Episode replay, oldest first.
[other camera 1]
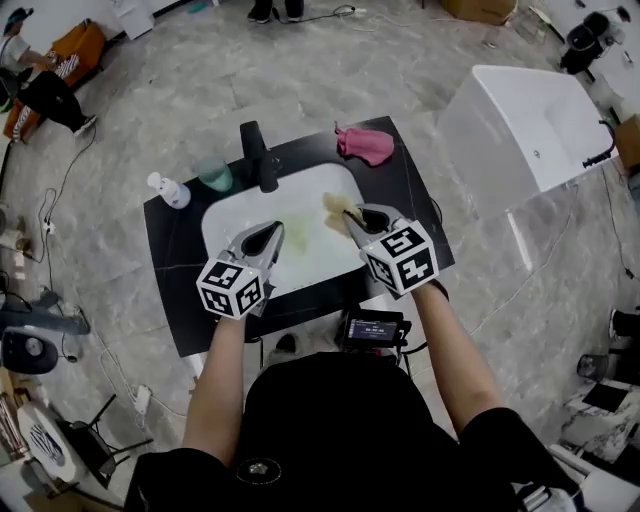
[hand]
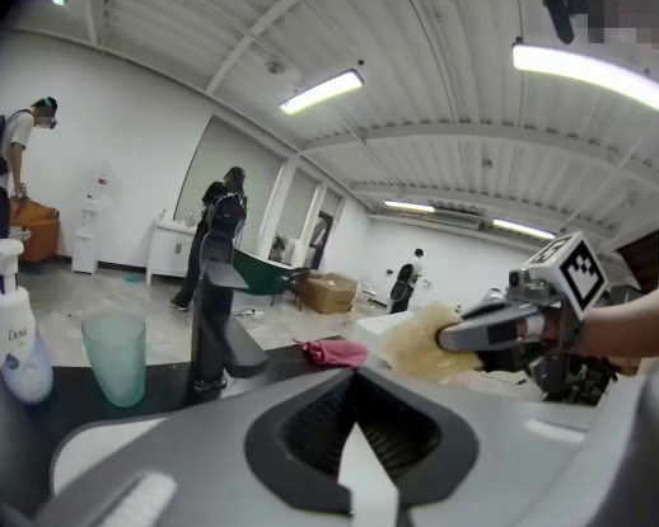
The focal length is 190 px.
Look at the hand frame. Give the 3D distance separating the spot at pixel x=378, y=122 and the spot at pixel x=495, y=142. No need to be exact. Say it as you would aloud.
one hundred fifty-five centimetres

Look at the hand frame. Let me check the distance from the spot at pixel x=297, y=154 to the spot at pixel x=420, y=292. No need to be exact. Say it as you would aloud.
four hundred twenty centimetres

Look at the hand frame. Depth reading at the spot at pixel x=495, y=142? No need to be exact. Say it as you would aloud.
one hundred sixty-five centimetres

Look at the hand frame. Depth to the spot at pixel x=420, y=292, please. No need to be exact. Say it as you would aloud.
four hundred thirty-nine centimetres

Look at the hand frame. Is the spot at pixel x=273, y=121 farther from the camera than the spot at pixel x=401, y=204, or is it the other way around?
the spot at pixel x=401, y=204

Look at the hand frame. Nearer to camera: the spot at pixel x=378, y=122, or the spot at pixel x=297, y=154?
the spot at pixel x=378, y=122

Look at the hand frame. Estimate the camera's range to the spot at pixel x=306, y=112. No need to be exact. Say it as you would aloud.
two hundred fifty-three centimetres

